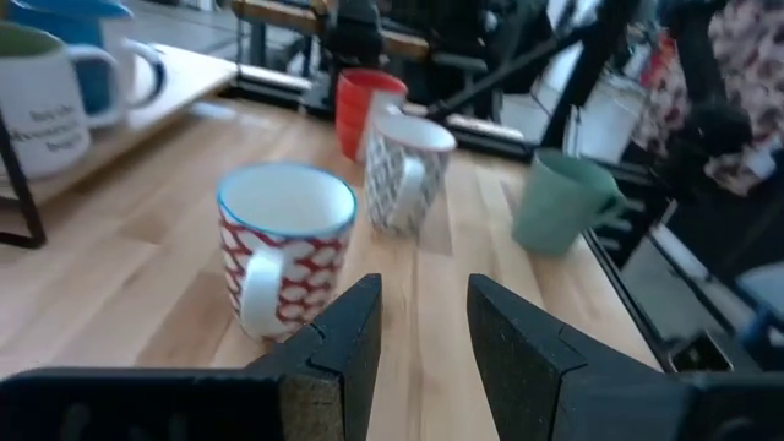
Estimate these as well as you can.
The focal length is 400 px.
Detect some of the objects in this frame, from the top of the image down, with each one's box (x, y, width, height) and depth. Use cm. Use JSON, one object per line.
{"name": "white mug", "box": [0, 23, 123, 156], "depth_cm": 27.7}
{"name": "gray patterned mug", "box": [365, 107, 91, 129], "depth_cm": 35.8}
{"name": "green mug", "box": [512, 148, 115, 108], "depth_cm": 40.3}
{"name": "white mug", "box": [217, 163, 141, 179], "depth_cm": 22.4}

